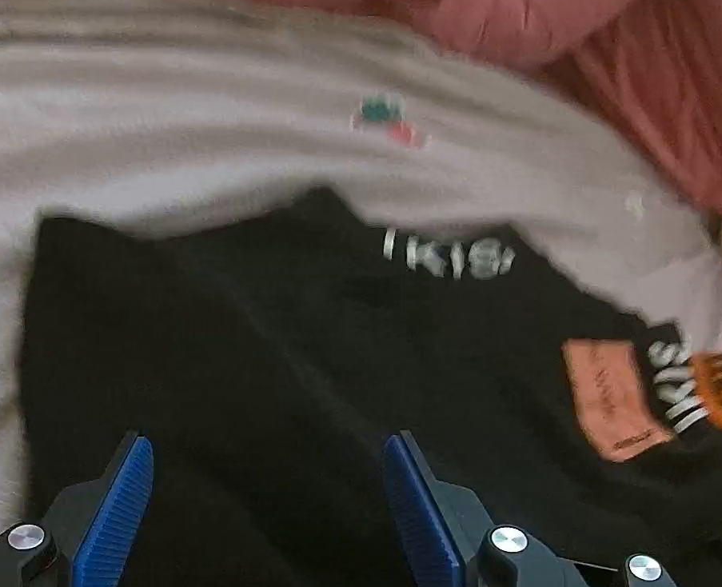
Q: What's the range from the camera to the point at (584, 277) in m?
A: About 0.334 metres from the camera.
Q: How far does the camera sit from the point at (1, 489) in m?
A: That's 0.122 metres.
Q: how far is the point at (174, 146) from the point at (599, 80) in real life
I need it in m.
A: Close to 0.509 metres.
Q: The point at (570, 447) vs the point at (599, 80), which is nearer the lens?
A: Closer: the point at (570, 447)
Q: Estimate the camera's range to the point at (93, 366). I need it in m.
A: Somewhere near 0.147 metres.
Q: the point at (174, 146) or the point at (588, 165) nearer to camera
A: The point at (174, 146), it seems.
